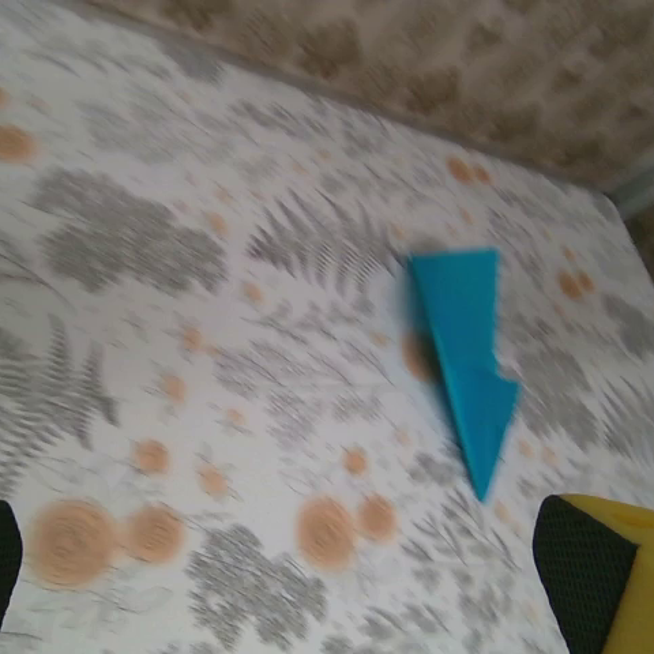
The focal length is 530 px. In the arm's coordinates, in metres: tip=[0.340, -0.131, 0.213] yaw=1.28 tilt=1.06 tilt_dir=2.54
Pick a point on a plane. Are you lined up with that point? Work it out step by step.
Plane: at (465, 348)
Spot straight below the gripper: (67, 594)
Offset right in the image: about 0.266 m
Offset up in the image: about 0.179 m
Image right, in the arm's axes = (cos(yaw), sin(yaw)) = (cos(1.28), sin(1.28)) = (0.287, 0.958)
Image up, in the arm's axes = (-sin(yaw), cos(yaw)) = (-0.958, 0.287)
Move = offset right * image right + offset up * image up = 0.266 * (0.287, 0.958) + 0.179 * (-0.958, 0.287) = (-0.095, 0.306) m
Target = tip + move = (0.340, -0.131) + (-0.095, 0.306) = (0.245, 0.175) m
Length of the move = sqrt((-0.095)^2 + 0.306^2) = 0.320 m
Lined up (within 0.02 m)? 0.320 >= 0.02, so no
